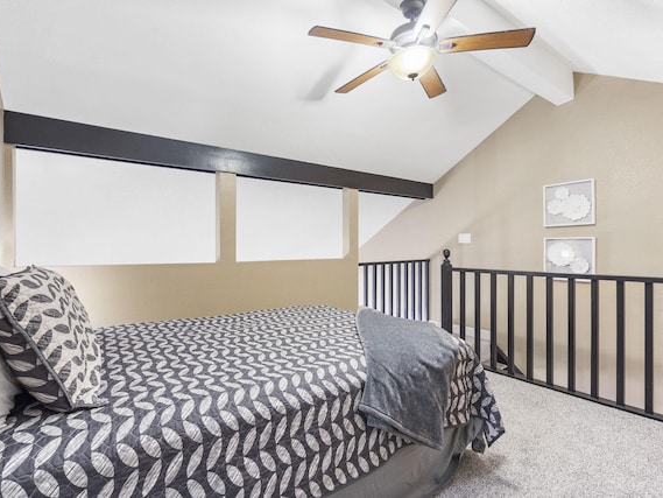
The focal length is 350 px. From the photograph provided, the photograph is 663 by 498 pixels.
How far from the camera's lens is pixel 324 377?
1.28 meters

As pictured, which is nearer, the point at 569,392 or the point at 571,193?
the point at 569,392

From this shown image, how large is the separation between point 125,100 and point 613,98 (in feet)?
13.8

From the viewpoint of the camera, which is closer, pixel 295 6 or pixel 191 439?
pixel 191 439

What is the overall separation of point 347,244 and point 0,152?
293cm

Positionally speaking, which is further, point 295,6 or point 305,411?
point 295,6

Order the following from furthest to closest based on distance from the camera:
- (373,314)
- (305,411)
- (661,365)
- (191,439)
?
(661,365) > (373,314) > (305,411) > (191,439)

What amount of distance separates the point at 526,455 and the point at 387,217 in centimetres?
380

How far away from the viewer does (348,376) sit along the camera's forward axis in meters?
1.32

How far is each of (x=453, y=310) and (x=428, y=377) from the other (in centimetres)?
343

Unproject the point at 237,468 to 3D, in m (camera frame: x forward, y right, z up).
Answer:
(1.00, -0.27, -0.64)

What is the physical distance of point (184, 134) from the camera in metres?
2.82

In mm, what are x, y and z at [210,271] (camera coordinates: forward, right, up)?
(2995, -1055, -192)

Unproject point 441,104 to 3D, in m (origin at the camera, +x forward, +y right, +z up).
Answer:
(3.46, 1.09, 1.44)

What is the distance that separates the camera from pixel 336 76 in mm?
2774

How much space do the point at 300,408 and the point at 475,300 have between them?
244 cm

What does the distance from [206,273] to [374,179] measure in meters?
2.24

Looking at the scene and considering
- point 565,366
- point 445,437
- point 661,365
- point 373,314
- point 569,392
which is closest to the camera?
point 445,437

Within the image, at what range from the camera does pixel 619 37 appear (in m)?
2.33

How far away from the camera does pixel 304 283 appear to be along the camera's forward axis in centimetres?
358

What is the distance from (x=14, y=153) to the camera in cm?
234

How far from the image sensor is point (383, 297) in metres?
4.46

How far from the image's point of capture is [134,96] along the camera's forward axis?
2.42 m
